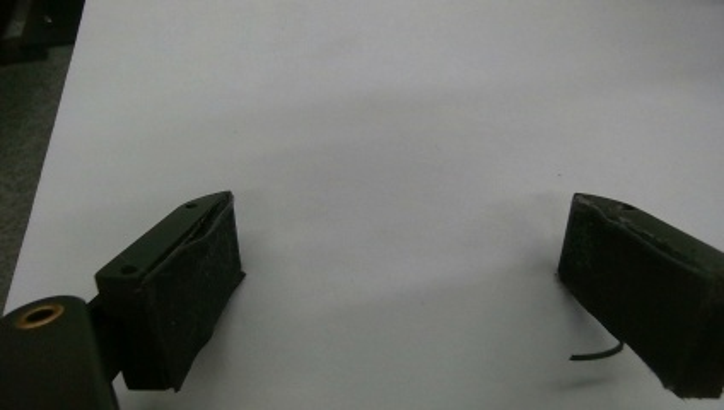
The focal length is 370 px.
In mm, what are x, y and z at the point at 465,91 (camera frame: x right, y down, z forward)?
(35, -39, 127)

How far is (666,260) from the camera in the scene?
6.3 centimetres

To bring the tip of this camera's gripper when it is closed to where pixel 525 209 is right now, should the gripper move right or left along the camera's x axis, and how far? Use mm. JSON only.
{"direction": "right", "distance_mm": 37}

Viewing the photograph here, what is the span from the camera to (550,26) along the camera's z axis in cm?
14.1

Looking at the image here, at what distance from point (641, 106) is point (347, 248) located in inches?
4.34

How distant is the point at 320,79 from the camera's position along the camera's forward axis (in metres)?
0.129

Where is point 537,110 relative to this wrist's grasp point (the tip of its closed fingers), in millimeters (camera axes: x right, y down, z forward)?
(46, -37, 3)

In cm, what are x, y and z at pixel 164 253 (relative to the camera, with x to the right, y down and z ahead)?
(-3.5, 0.9, 6.5)

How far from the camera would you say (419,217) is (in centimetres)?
9.7

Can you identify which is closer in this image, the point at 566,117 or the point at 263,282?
the point at 263,282

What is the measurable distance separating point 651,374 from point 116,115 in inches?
6.50

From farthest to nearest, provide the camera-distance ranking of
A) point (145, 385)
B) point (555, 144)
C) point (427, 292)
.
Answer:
point (555, 144)
point (427, 292)
point (145, 385)

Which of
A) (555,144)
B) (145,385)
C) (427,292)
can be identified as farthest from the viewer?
(555,144)

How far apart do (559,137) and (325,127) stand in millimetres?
71

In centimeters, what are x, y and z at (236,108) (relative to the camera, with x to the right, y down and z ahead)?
(-4.2, -3.2, 12.3)

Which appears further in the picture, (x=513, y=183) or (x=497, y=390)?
(x=513, y=183)

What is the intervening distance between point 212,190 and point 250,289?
37 millimetres

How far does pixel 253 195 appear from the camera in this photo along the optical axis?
0.360 ft

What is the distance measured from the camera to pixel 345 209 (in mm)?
107

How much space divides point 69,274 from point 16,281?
0.012 meters

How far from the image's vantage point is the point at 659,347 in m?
0.065

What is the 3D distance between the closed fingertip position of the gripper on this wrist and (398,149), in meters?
0.025

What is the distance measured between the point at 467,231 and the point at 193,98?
0.325 ft

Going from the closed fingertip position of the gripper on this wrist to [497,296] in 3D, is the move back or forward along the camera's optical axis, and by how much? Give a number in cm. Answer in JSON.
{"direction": "back", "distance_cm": 2.5}

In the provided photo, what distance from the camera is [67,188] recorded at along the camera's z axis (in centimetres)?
11.0

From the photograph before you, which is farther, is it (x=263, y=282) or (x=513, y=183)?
(x=513, y=183)

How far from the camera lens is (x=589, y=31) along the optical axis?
139 mm
